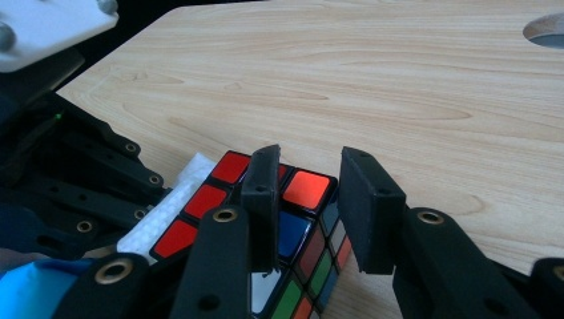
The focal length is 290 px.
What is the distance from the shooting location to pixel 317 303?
0.101 meters

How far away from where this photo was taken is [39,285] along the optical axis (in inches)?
4.25

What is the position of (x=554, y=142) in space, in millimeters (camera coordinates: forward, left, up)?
(153, -145, 9)

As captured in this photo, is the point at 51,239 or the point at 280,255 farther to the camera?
the point at 51,239

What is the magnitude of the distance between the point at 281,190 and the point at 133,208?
67 mm

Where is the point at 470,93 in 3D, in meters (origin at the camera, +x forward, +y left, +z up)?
(0.192, -0.126, 0.044)

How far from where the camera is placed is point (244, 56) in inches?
12.70

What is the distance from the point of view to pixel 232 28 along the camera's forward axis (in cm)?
39.0

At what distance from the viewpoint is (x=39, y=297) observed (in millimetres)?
107

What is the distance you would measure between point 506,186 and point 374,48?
16.3 centimetres

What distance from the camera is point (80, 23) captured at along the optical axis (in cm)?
10.0

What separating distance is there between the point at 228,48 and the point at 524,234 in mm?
327

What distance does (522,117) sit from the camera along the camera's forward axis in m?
0.168

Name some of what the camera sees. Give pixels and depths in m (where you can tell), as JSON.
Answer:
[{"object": "cube", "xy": [306, 190], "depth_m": 0.094}, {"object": "wipe", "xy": [165, 205]}]

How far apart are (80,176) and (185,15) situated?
17.69 inches

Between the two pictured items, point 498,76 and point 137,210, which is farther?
point 498,76

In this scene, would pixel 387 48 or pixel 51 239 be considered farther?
pixel 387 48

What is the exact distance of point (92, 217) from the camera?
0.117 meters
